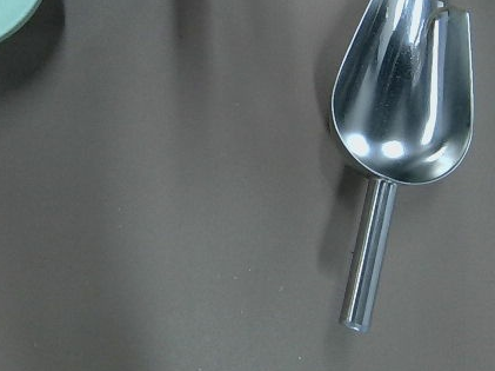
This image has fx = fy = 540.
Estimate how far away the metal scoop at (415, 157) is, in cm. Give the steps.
Physical size ≈ 7.4 cm
Endpoints: (348, 157), (462, 157)
Size in pixels = 462 - 348 = 114 px
Distance from the camera = focal length × physical size / size in pixels = 540 × 7.4 / 114 = 35.1 cm
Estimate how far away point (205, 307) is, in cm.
37.7
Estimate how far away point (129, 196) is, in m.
0.378
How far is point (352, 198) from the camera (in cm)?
39.0
